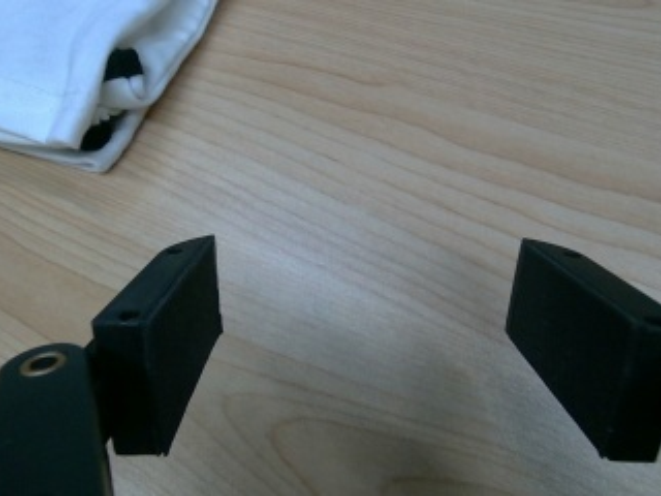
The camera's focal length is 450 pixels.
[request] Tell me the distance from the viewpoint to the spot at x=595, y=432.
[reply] 7 centimetres
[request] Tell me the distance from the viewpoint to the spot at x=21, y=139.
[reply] 15 centimetres
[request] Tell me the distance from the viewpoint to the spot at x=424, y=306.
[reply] 13 centimetres
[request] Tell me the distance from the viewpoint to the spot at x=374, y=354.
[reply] 12 centimetres
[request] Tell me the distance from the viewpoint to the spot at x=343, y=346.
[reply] 12 centimetres
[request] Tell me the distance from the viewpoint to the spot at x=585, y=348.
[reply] 8 centimetres
